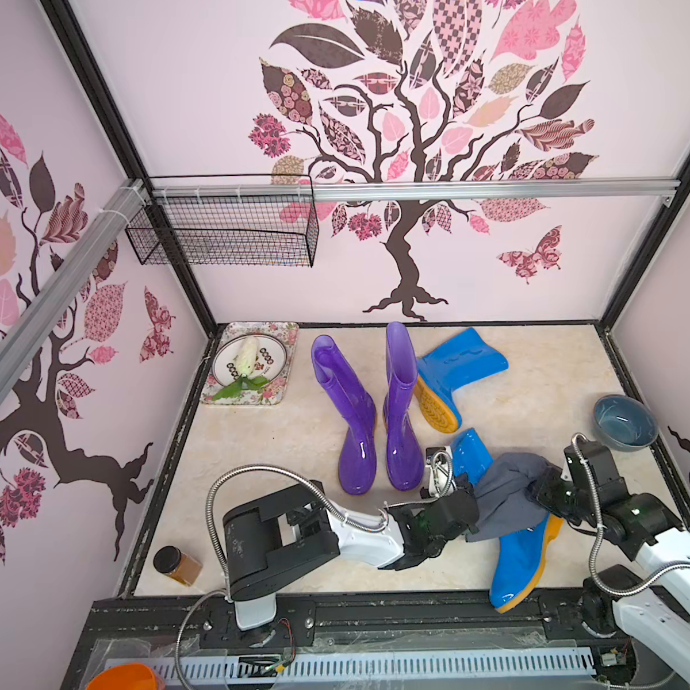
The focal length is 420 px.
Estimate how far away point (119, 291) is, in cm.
85.9
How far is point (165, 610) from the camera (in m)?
0.773
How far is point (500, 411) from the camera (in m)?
1.051
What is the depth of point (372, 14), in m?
0.714
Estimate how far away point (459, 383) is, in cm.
108.5
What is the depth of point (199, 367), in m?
1.190
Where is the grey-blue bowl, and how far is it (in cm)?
(623, 425), 100.4 cm
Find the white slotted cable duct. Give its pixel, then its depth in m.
(210, 674), 0.707 m
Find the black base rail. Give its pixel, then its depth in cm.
(167, 627), 75.5 cm
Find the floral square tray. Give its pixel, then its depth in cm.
(253, 363), 109.8 cm
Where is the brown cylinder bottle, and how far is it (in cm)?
(177, 566), 73.4 cm
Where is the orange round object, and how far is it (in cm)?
(126, 677), 64.2 cm
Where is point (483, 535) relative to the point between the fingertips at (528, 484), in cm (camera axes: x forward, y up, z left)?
-4.3, -8.4, 9.8
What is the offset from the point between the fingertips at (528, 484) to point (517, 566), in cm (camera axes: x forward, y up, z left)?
-7.8, -12.4, 4.5
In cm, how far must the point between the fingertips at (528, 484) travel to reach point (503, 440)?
16.6
